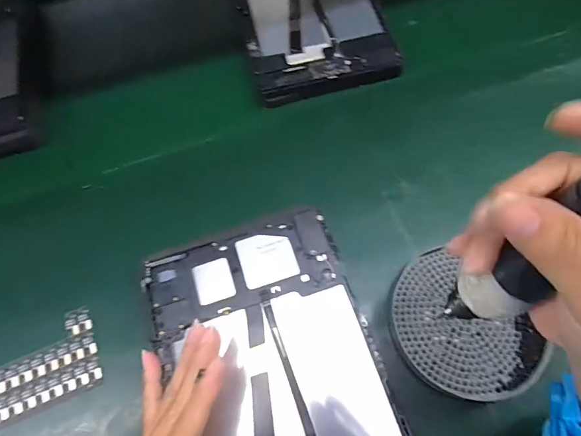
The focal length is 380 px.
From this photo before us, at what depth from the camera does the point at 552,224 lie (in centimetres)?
13.7

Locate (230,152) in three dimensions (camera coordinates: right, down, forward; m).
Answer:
(-0.061, -0.067, 0.389)

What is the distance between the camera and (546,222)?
13.8cm

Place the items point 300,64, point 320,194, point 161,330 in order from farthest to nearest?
1. point 300,64
2. point 320,194
3. point 161,330

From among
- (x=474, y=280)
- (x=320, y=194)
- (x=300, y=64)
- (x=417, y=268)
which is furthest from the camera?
(x=300, y=64)

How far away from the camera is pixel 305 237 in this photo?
0.305 m

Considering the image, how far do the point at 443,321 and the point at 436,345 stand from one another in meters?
0.019

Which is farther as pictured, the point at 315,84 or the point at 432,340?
the point at 315,84

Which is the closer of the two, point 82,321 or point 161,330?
point 161,330

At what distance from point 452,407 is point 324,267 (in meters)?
0.138

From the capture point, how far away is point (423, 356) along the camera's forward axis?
0.933 ft

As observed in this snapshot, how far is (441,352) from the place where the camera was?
0.936 ft

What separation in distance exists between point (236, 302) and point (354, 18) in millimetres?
327

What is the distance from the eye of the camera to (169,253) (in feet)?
0.992

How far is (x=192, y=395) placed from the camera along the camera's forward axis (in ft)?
0.708

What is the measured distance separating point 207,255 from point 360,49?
0.863 feet

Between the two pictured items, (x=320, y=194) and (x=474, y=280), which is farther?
(x=320, y=194)

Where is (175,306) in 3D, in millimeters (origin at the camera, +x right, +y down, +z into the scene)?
(-86, 66, 286)

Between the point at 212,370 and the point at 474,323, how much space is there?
20.0 centimetres

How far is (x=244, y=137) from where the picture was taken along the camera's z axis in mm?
393

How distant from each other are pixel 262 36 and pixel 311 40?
0.053 m

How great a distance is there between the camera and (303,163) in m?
0.374

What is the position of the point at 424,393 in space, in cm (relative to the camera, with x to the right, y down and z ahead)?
(10.0, 13.0, 28.2)
